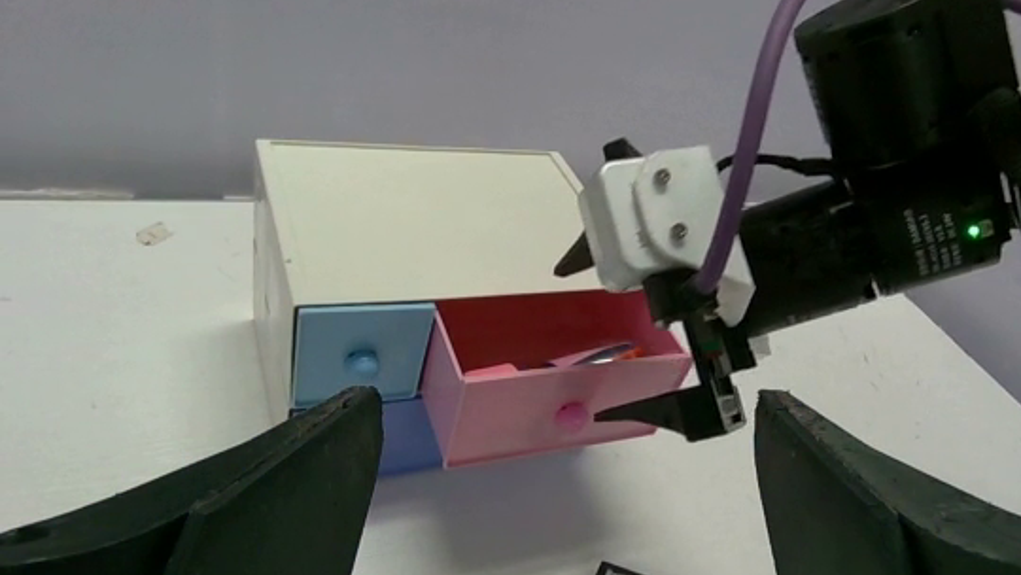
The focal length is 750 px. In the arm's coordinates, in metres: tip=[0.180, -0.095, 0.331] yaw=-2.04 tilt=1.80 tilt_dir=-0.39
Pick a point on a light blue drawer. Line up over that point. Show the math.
Light blue drawer: pixel (354, 358)
Spot straight below the gripper: below the picture
Gap right in the picture ≈ -0.076 m
Gap up in the picture ≈ 0.214 m
Picture right, in the arm's axes = (cos(yaw), sin(yaw)) = (cos(-2.04), sin(-2.04)) = (-0.452, -0.892)
Picture up, in the arm's axes = (-sin(yaw), cos(yaw)) = (0.892, -0.452)
Move = gap right · picture right + gap up · picture up = -0.076 · (-0.452, -0.892) + 0.214 · (0.892, -0.452) = (0.225, -0.029) m
New position = tip + move = (0.180, -0.095) + (0.225, -0.029) = (0.405, -0.124) m
Distance to move = √(0.225² + (-0.029)²) = 0.227 m
Lined up to begin with (within 0.02 m)? 0.227 ≥ 0.02, so no
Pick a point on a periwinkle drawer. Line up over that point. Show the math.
Periwinkle drawer: pixel (401, 439)
Spot straight below the gripper: below the picture
Gap right in the picture ≈ -0.041 m
Gap up in the picture ≈ 0.237 m
Picture right, in the arm's axes = (cos(yaw), sin(yaw)) = (cos(-2.04), sin(-2.04)) = (-0.452, -0.892)
Picture up, in the arm's axes = (-sin(yaw), cos(yaw)) = (0.892, -0.452)
Move = gap right · picture right + gap up · picture up = -0.041 · (-0.452, -0.892) + 0.237 · (0.892, -0.452) = (0.230, -0.071) m
New position = tip + move = (0.180, -0.095) + (0.230, -0.071) = (0.410, -0.166) m
Distance to move = √(0.230² + (-0.071)²) = 0.241 m
Lined up to begin with (within 0.02 m)? 0.241 ≥ 0.02, so no
